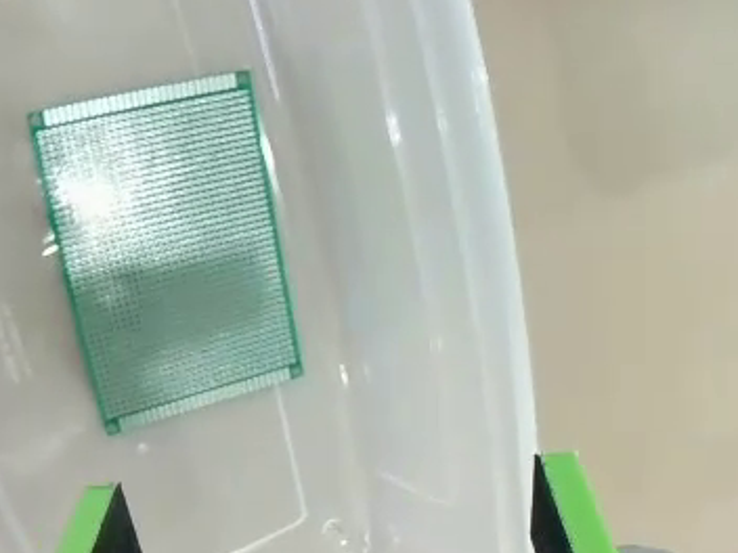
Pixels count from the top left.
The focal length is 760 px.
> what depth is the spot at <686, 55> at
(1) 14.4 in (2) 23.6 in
1
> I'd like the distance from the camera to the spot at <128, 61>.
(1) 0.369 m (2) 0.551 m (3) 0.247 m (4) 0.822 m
3
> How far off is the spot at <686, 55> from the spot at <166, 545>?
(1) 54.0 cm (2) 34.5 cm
2
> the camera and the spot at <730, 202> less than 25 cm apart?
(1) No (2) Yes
1
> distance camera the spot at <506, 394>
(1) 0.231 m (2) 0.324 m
1
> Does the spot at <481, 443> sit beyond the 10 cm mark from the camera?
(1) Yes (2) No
1
